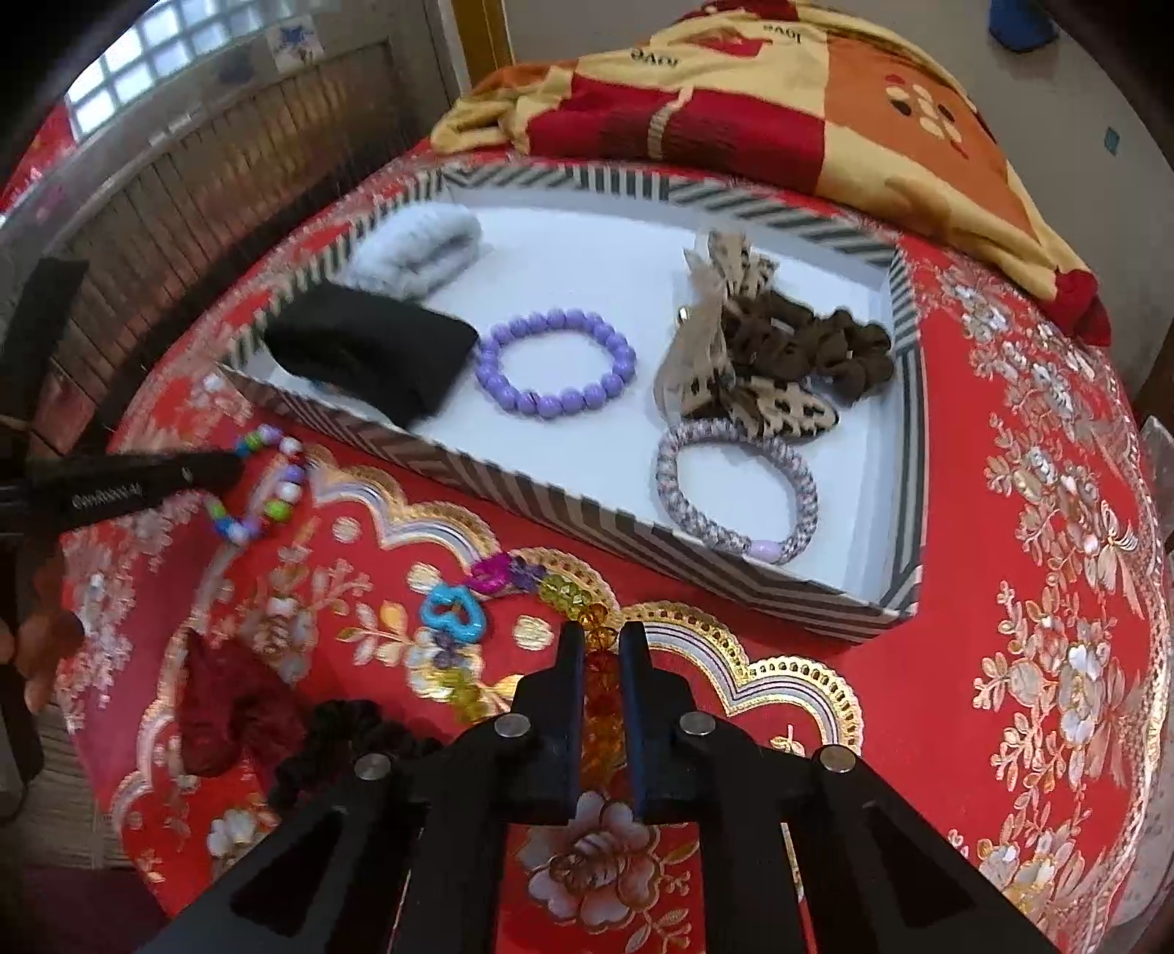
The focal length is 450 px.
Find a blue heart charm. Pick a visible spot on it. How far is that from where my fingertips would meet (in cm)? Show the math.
Where the fingertips would meet: at (594, 645), depth: about 12.9 cm
Blue heart charm: at (438, 614), depth: about 14.6 cm
Forward = object depth - fingertip depth = 14.6 - 12.9 = 1.7 cm
Right of the fingertips: about -5.3 cm
Down from the fingertips: about -0.5 cm
Total distance = sqrt(forward^2 + right^2 + down^2) = sqrt(1.7^2 + (-5.3)^2 + (-0.5)^2) = 5.6 cm
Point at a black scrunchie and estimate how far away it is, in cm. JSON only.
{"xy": [348, 730], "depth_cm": 11.5}
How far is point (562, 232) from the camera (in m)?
0.25
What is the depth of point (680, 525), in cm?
15.2
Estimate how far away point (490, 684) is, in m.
0.14
